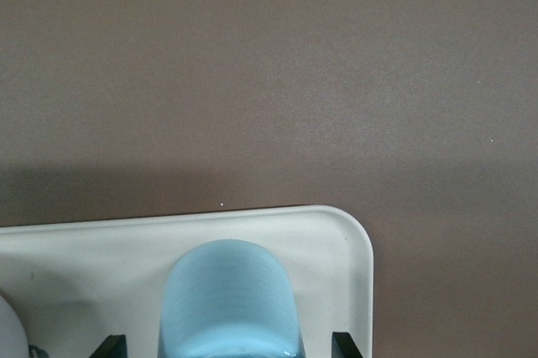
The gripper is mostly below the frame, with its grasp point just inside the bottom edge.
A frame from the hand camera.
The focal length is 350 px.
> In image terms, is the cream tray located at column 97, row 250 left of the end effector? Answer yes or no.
Yes
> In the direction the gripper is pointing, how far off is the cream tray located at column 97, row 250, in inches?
1.1 inches
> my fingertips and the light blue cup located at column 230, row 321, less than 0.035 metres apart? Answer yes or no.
No
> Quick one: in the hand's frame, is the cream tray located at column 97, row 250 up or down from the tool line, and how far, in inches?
1.5 inches up
